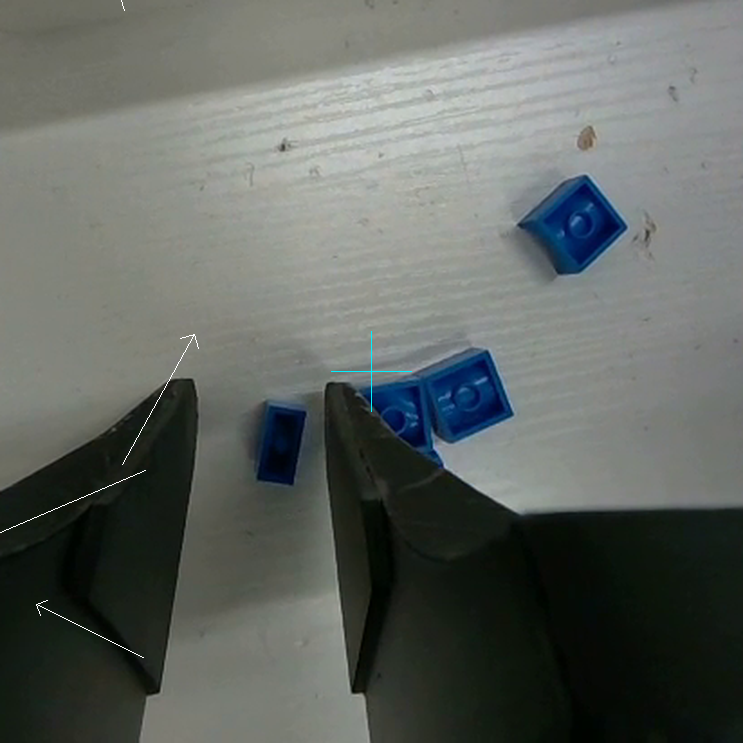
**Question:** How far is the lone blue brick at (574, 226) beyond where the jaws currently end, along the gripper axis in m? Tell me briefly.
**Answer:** 0.032 m ahead.

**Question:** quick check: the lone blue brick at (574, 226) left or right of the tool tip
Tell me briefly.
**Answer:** Right, that's it.

